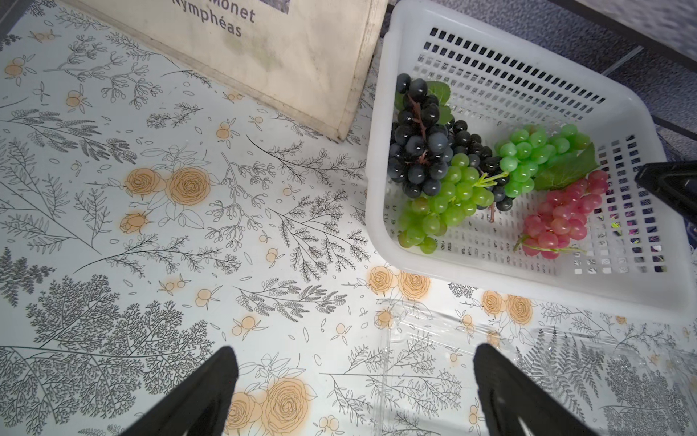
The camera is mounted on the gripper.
how should u move the fingers to reach the white perforated plastic basket near column 514, row 85 (side, height, depth)
No need to be exact. Use a full sentence.
Answer: Using the gripper's own axes, the move from the fingertips to the white perforated plastic basket near column 514, row 85 is 8 in to the right, 3 in up and 11 in forward.
left shift needed to align gripper with the green leaf near column 572, row 167? Yes or no?
Answer: No
Would the green leaf near column 572, row 167 remain out ahead of the end effector after it moves 5 in forward? Yes or no?
Answer: Yes
